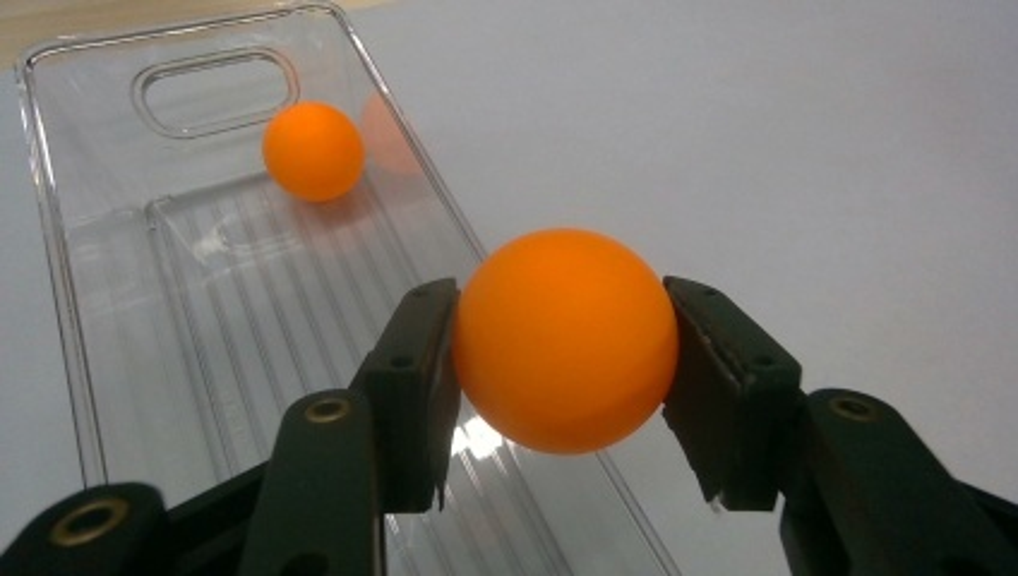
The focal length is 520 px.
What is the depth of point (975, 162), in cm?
30.9
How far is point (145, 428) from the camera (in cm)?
17.9
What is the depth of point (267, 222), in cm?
22.5
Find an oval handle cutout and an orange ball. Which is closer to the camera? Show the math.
Oval handle cutout: pixel (207, 94), depth ≈ 25.4 cm
Orange ball: pixel (313, 147), depth ≈ 20.4 cm
Compare the depths: 20.4 < 25.4
Closer: orange ball
